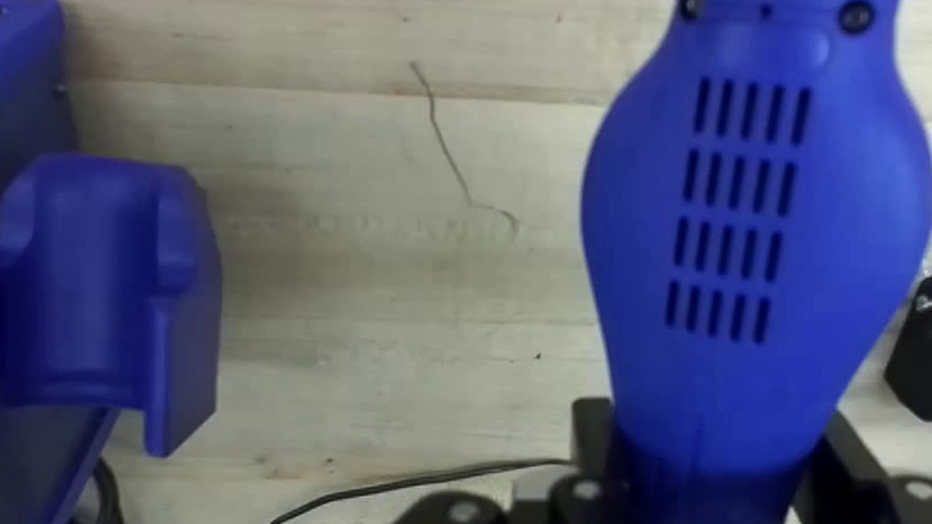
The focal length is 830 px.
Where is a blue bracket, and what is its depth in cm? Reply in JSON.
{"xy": [78, 285], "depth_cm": 19.8}
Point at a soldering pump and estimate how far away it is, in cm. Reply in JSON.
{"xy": [759, 208], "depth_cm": 12.3}
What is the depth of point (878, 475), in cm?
13.5
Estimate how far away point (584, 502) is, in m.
0.123
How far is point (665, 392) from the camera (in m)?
0.139
